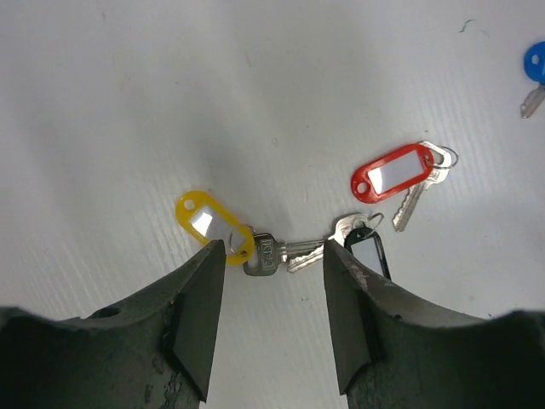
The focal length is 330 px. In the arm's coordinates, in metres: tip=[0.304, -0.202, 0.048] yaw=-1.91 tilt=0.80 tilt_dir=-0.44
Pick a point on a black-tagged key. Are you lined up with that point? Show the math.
Black-tagged key: at (367, 252)
Where the gripper would land if lowered straight down: (267, 234)
Error right in the picture ≈ 0.057 m
Error up in the picture ≈ -0.013 m
Picture right, in the arm's axes = (cos(yaw), sin(yaw)) = (cos(-1.91), sin(-1.91)) = (-0.333, -0.943)
Picture up, in the arm's axes = (-sin(yaw), cos(yaw)) = (0.943, -0.333)
Move = error right * picture right + error up * picture up = 0.057 * (-0.333, -0.943) + (-0.013) * (0.943, -0.333) = (-0.031, -0.049) m
Target = tip + move = (0.304, -0.202) + (-0.031, -0.049) = (0.273, -0.251) m
Distance to move = sqrt((-0.031)^2 + (-0.049)^2) = 0.058 m
Lined up (within 0.02 m)? 0.058 >= 0.02, so no
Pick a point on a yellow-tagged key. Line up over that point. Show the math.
Yellow-tagged key: at (218, 226)
Where the gripper would land if lowered straight down: (267, 234)
Error right in the picture ≈ -0.026 m
Error up in the picture ≈ 0.005 m
Picture right, in the arm's axes = (cos(yaw), sin(yaw)) = (cos(-1.91), sin(-1.91)) = (-0.333, -0.943)
Picture up, in the arm's axes = (-sin(yaw), cos(yaw)) = (0.943, -0.333)
Move = error right * picture right + error up * picture up = -0.026 * (-0.333, -0.943) + 0.005 * (0.943, -0.333) = (0.013, 0.023) m
Target = tip + move = (0.304, -0.202) + (0.013, 0.023) = (0.317, -0.179) m
Distance to move = sqrt(0.013^2 + 0.023^2) = 0.026 m
Lined up already (within 0.02 m)? 0.026 >= 0.02, so no
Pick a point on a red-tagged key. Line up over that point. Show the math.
Red-tagged key: at (397, 171)
Where the gripper would land if lowered straight down: (267, 234)
Error right in the picture ≈ 0.072 m
Error up in the picture ≈ 0.033 m
Picture right, in the arm's axes = (cos(yaw), sin(yaw)) = (cos(-1.91), sin(-1.91)) = (-0.333, -0.943)
Picture up, in the arm's axes = (-sin(yaw), cos(yaw)) = (0.943, -0.333)
Move = error right * picture right + error up * picture up = 0.072 * (-0.333, -0.943) + 0.033 * (0.943, -0.333) = (0.007, -0.079) m
Target = tip + move = (0.304, -0.202) + (0.007, -0.079) = (0.311, -0.281) m
Distance to move = sqrt(0.007^2 + (-0.079)^2) = 0.079 m
Lined up already (within 0.02 m)? 0.079 >= 0.02, so no
